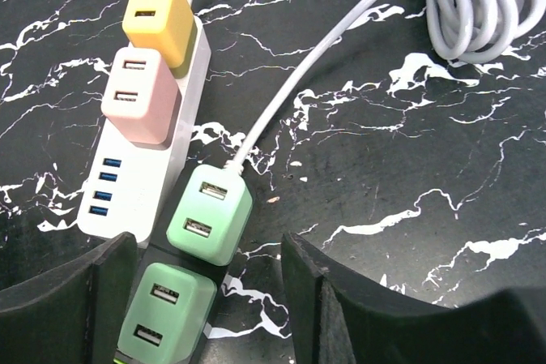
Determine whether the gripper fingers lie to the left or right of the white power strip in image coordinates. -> Right.
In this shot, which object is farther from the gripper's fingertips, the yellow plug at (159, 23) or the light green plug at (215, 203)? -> The yellow plug.
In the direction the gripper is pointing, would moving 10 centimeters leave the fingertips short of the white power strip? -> Nope.
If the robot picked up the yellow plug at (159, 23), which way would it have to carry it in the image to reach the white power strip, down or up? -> Down.
